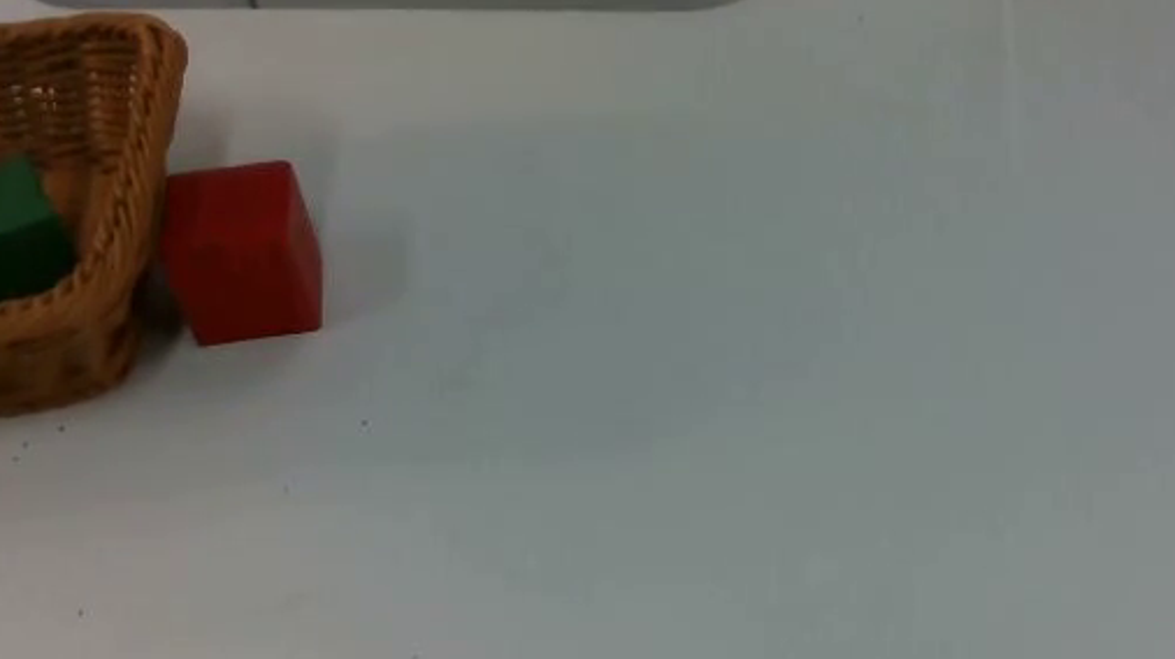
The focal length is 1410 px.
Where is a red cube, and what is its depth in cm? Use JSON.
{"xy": [244, 254], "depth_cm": 53.7}
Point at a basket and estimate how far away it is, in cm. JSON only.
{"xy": [89, 346], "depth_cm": 52.5}
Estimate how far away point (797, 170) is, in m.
0.629
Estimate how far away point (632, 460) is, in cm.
52.2
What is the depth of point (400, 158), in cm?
64.5
